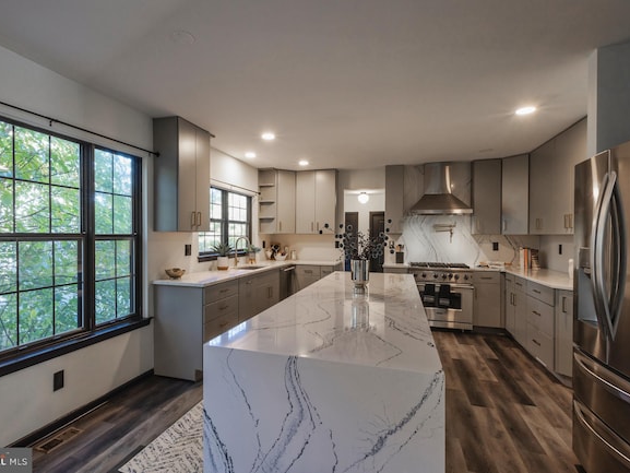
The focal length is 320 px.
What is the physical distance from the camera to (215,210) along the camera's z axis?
4.30 m

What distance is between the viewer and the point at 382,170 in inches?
211

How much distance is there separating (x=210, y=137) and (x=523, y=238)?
15.0 feet

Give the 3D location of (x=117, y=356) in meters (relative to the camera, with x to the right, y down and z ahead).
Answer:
(-1.69, 1.02, 2.63)

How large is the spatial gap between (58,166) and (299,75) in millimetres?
1897

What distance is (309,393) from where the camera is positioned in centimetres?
113

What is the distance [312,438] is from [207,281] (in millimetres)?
2175

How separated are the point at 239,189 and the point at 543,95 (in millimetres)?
3682

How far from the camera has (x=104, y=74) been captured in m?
2.17

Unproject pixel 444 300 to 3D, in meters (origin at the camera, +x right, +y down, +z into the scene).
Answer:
(1.80, 0.90, 4.47)

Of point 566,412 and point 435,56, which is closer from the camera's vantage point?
point 435,56

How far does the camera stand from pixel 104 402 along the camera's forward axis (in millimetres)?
2486

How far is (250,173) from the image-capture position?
5.09m

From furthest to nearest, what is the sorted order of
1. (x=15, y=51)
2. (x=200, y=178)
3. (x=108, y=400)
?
1. (x=200, y=178)
2. (x=108, y=400)
3. (x=15, y=51)

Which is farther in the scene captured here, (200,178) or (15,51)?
(200,178)

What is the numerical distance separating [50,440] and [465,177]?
536 centimetres

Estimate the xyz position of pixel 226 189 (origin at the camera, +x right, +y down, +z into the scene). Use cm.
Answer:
(-127, -67, 447)

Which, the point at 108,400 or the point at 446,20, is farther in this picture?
the point at 108,400

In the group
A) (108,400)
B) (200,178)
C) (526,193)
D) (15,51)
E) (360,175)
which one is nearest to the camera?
(15,51)

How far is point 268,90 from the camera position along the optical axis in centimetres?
240

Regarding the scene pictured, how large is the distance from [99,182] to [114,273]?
79cm

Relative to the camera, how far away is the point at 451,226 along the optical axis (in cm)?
505

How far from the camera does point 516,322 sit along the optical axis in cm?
401
